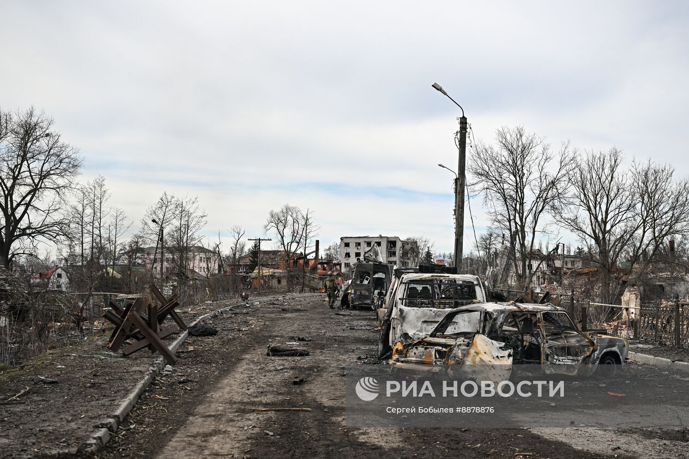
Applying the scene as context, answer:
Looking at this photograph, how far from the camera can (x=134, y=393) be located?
7.88m

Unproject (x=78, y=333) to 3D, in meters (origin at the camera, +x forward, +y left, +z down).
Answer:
(18.83, 8.67, 3.39)

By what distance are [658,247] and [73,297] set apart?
34337 mm

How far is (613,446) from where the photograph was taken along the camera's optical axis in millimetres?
5735

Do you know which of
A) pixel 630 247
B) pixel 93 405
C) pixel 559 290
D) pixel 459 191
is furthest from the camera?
pixel 559 290

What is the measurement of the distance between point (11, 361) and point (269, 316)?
11.5m

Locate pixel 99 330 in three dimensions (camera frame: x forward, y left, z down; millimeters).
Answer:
(18640, 7905, 3252)

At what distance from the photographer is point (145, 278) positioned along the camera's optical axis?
41354 millimetres

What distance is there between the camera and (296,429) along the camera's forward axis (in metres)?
6.44

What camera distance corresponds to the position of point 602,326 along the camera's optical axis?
18.5m

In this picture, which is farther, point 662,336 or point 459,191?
point 459,191

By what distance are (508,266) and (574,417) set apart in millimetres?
40514

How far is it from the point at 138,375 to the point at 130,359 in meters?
1.86

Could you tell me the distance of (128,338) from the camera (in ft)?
40.8

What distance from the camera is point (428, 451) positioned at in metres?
5.61

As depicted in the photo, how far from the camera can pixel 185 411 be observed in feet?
24.6

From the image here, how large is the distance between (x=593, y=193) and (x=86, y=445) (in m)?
38.6

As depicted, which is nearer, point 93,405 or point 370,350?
point 93,405

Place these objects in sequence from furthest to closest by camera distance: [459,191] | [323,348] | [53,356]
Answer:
1. [459,191]
2. [323,348]
3. [53,356]

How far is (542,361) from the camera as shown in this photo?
860cm

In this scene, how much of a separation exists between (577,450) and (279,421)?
3.27m

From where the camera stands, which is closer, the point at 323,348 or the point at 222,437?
the point at 222,437

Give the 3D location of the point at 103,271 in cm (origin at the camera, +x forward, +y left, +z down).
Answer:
(2897, 1212, 212)
